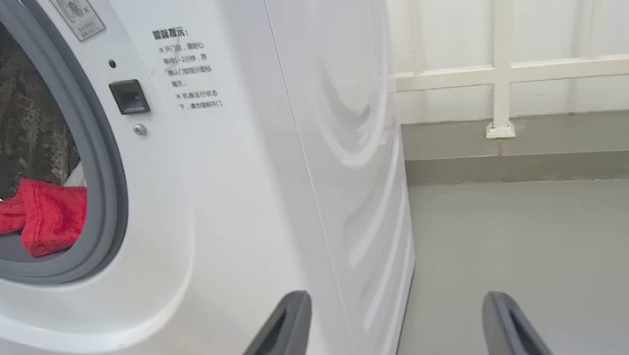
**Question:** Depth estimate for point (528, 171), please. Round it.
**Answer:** Around 107 cm.

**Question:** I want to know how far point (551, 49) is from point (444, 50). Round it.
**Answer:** Around 27 cm.

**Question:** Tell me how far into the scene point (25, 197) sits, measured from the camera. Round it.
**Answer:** Around 52 cm.

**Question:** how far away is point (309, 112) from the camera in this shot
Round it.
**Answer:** Around 37 cm.

